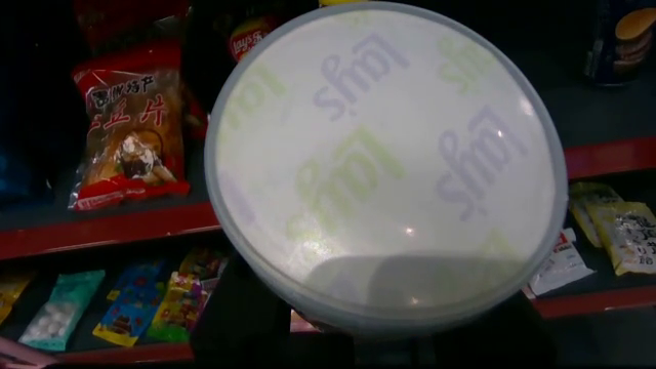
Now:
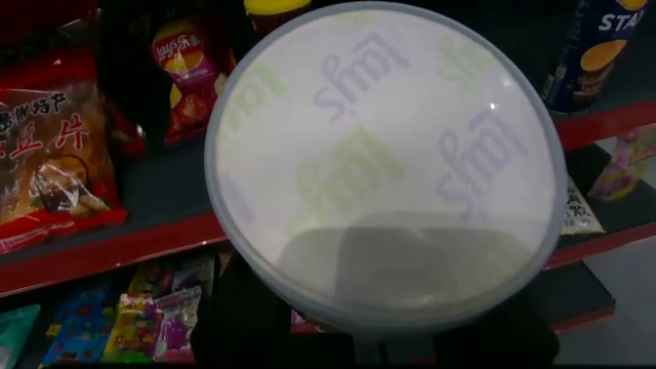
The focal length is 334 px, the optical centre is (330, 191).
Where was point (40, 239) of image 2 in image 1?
[116, 201]
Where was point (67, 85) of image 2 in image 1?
[155, 71]
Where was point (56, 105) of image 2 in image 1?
[145, 86]
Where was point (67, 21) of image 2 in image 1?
[163, 16]
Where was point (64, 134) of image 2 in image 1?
[147, 111]
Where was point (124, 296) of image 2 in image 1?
[175, 274]
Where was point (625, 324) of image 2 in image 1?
out of view
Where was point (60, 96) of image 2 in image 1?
[149, 79]
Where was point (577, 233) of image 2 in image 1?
[654, 272]
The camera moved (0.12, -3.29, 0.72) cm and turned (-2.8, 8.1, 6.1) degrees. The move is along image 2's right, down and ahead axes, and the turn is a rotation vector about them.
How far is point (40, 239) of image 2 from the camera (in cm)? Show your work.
Same point in image 1: (116, 201)
Lens distortion: small
With the camera's turn undone = (116, 201) rotated by (2.8, -8.1, -6.1) degrees = (45, 213)
Shift in y = 213 - 239 = -26 px
Pixels from centre = 213 - 191 = 22 px
Depth = (focal length * move down - pixels from centre * move ahead) / shift = (334 * (-3.29) - 22 * 0.72) / (-26) = (-1098.86 - 15.84) / (-26) = -1114.7 / (-26) = 42.9 cm
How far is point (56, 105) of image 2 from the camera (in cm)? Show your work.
Same point in image 1: (145, 86)
Lens distortion: small
With the camera's turn undone = (145, 86) rotated by (2.8, -8.1, -6.1) degrees = (61, 82)
Shift in y = 82 - 105 = -23 px
Pixels from centre = 82 - 191 = -109 px
Depth = (focal length * move down - pixels from centre * move ahead) / shift = (334 * (-3.29) - (-109) * 0.72) / (-23) = (-1098.86 - (-78.48)) / (-23) = -1020.38 / (-23) = 44.4 cm
